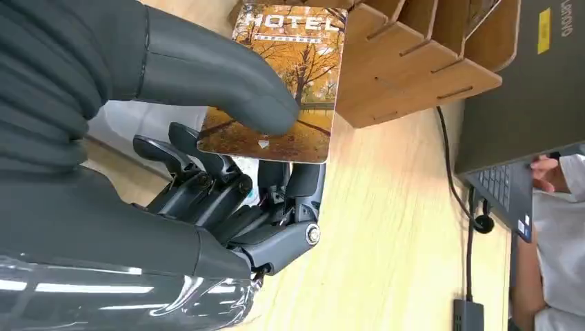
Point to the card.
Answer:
(293, 76)

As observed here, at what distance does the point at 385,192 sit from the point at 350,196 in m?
0.057

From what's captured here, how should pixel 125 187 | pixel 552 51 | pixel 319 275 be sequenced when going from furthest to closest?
pixel 552 51 > pixel 319 275 > pixel 125 187

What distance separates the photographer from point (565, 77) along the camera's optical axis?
1.049ft

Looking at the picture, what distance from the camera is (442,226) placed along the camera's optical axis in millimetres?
381

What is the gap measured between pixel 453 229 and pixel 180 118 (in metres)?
0.368

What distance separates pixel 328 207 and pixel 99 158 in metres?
0.175

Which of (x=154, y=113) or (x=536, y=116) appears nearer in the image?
(x=154, y=113)

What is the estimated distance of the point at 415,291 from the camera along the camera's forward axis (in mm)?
329

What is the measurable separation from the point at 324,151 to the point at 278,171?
3.3 centimetres

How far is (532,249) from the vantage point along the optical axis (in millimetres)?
722

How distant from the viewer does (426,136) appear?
388mm

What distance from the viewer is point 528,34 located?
39.6 centimetres

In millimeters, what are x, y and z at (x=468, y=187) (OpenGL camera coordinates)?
(249, -28, -423)

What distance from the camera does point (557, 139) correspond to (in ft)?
0.982

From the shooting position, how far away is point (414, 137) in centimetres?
36.9

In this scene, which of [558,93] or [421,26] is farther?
[558,93]

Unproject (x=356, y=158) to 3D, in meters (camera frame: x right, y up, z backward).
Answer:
(0.062, 0.009, -0.295)
